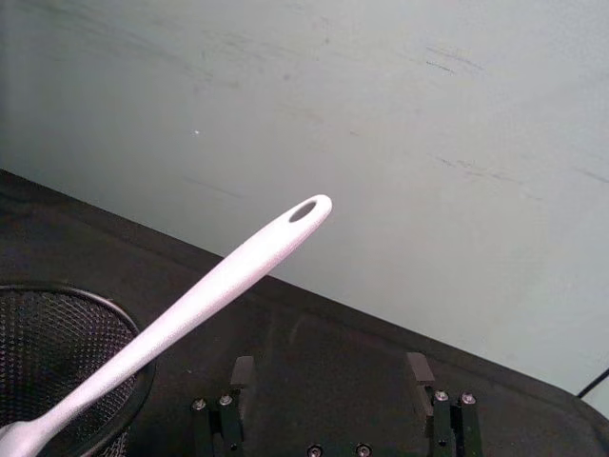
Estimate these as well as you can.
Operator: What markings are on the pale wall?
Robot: Dark scuffs and scratches
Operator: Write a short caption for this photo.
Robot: A white utensil with a hole in its handle leans out of a black mesh container.
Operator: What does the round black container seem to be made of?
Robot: It seems to be made of metal mesh.
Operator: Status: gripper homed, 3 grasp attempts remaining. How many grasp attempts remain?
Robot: There are 3 grasp attempts remaining.
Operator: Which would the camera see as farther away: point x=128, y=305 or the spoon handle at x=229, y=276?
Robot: point x=128, y=305
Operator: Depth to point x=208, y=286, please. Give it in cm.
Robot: 14 centimetres
